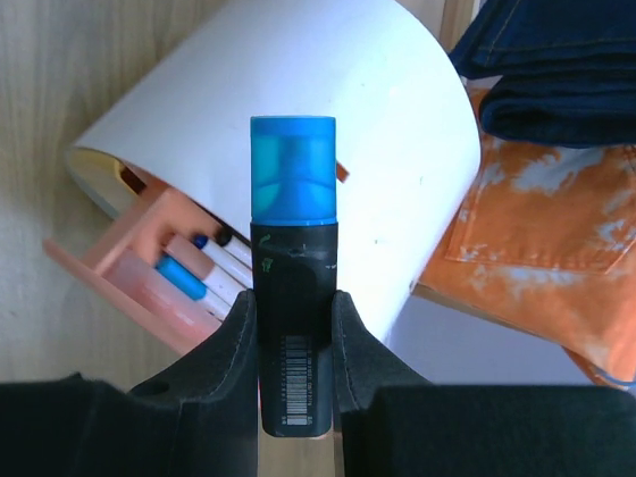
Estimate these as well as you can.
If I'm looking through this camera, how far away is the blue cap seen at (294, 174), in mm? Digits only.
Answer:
132
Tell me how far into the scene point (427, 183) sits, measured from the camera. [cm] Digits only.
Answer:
26.4
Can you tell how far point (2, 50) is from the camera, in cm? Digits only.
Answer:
31.4
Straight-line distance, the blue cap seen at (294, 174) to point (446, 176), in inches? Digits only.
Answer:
6.8
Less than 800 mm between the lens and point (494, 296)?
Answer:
yes
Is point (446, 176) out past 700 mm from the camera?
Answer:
no
